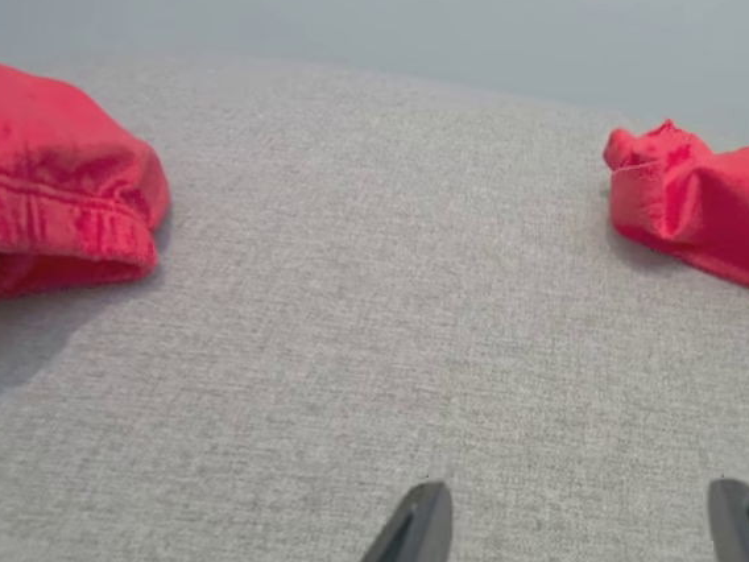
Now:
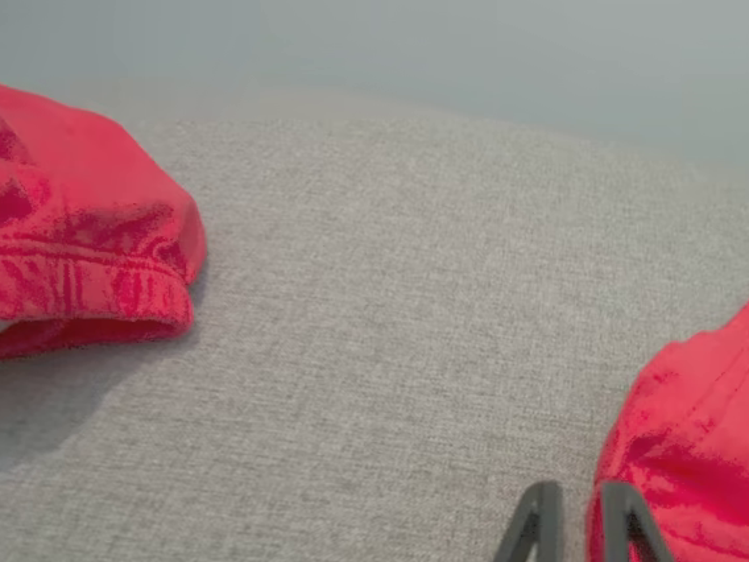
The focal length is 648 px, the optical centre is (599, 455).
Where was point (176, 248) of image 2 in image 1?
[137, 192]
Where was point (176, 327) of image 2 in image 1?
[140, 269]
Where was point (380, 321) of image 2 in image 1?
[343, 261]
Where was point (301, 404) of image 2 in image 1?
[266, 337]
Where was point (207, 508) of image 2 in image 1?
[175, 431]
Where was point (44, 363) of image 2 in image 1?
[11, 307]
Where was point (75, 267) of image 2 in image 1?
[38, 203]
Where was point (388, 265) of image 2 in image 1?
[351, 212]
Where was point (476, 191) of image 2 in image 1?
[439, 145]
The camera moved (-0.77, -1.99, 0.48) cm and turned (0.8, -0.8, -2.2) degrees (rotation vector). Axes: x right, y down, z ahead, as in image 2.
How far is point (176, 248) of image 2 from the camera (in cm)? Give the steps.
Match in image 1: (137, 192)
Lens distortion: too large to triangulate
Estimated depth ~ 18.5 cm
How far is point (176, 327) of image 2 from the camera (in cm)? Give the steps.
Match in image 1: (140, 269)
Lens distortion: too large to triangulate
Estimated depth ~ 18.2 cm
